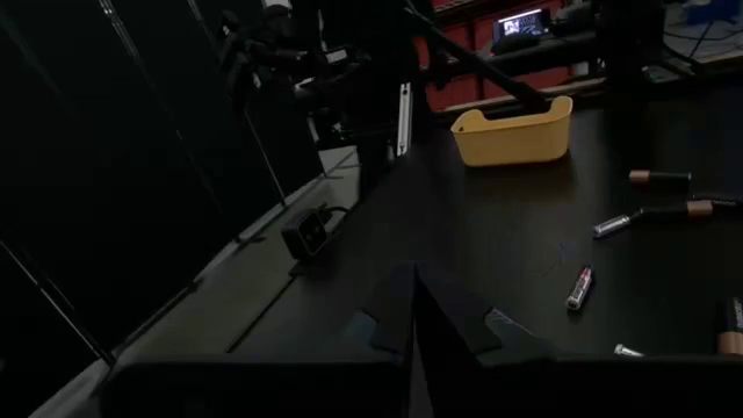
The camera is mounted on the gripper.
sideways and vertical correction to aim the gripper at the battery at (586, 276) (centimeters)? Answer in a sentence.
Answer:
The sideways and vertical offset from the gripper's axis to the battery at (586, 276) is 15.5 cm to the right and 9.5 cm down.
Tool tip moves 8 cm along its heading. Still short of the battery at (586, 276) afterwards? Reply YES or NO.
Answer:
YES
